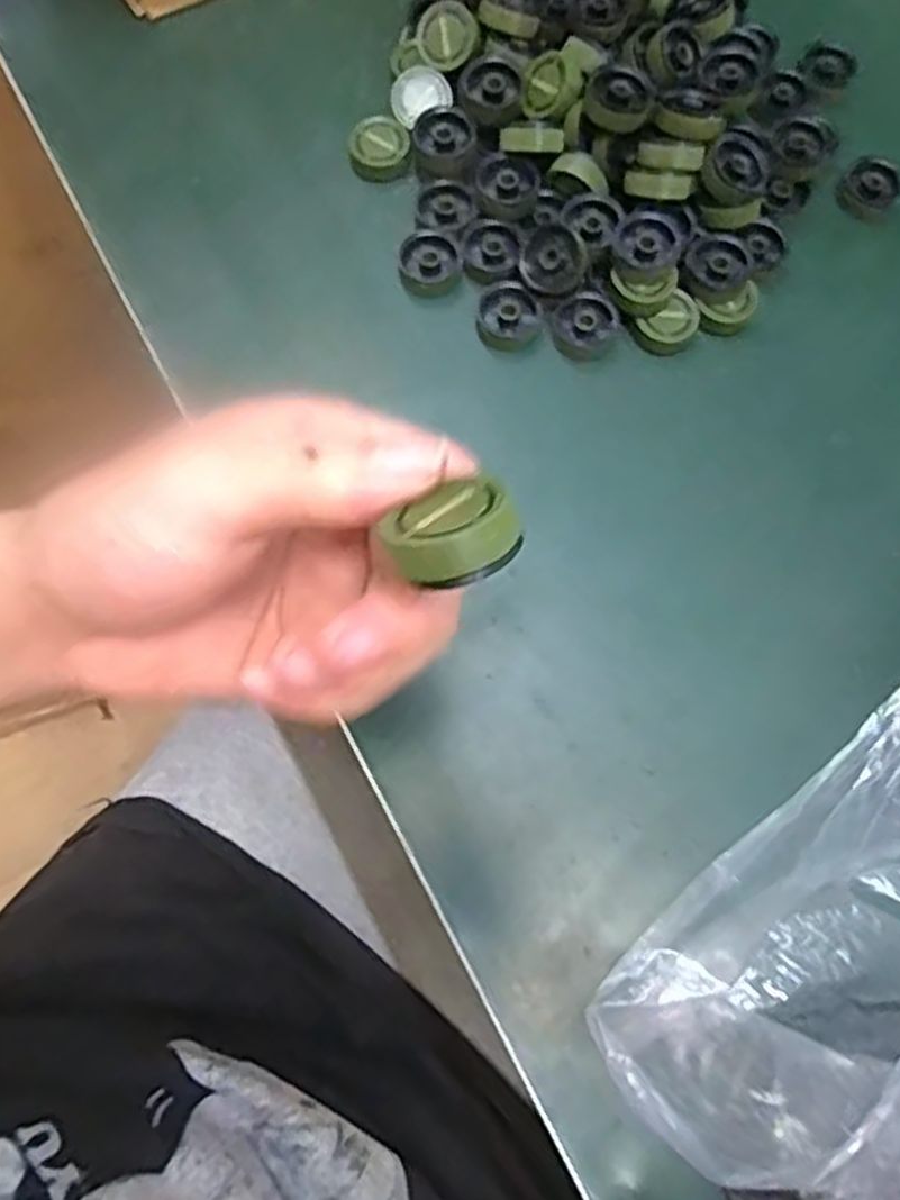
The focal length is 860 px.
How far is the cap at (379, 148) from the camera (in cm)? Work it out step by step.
Edges: (380, 114), (380, 183)
Real span ≈ 2.9 cm
Span in the image = 183 − 114 = 69 px
Distance = focal length × real span ÷ span in the image = 860 × 2.9 ÷ 69 = 36.1 cm
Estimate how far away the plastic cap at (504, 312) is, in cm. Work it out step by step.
Edges: (508, 281), (508, 352)
Real span ≈ 2.9 cm
Span in the image = 352 − 281 = 71 px
Distance = focal length × real span ÷ span in the image = 860 × 2.9 ÷ 71 = 35.1 cm
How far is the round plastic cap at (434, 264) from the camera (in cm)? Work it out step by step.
Edges: (430, 230), (430, 298)
Real span ≈ 2.8 cm
Span in the image = 298 − 230 = 68 px
Distance = focal length × real span ÷ span in the image = 860 × 2.8 ÷ 68 = 35.4 cm
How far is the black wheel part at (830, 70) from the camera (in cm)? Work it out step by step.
Edges: (804, 52), (849, 83)
Real span ≈ 2.4 cm
Span in the image = √((849 − 804)² + (83 − 52)²) = 55 px
Distance = focal length × real span ÷ span in the image = 860 × 2.4 ÷ 55 = 37.5 cm
